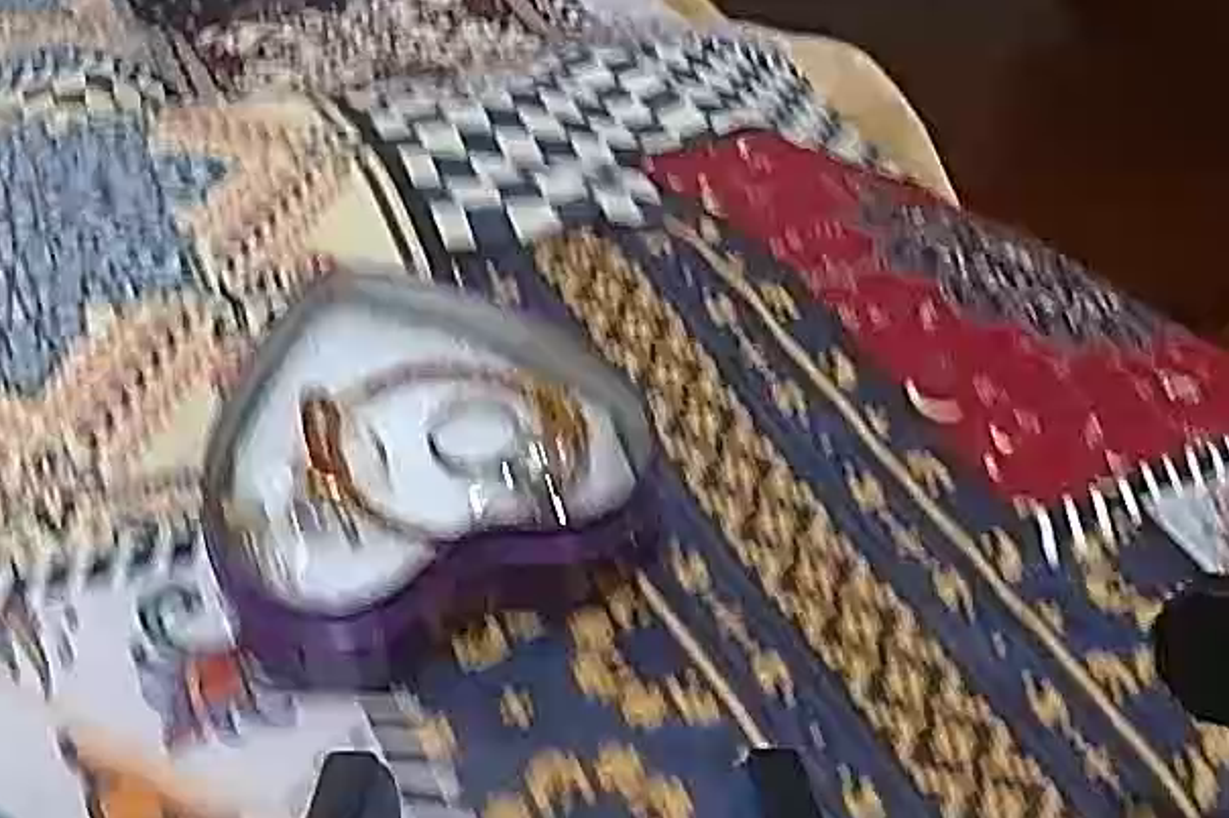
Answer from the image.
**Cutting the print down the middle and keeping only the left piece, would you still have most of the heart-shaped jewelry box at pixel column 414, row 462?**
yes

**Left or right: which direction should I push the heart-shaped jewelry box at pixel column 414, row 462 to close its gap with the photo's centre line?**
right

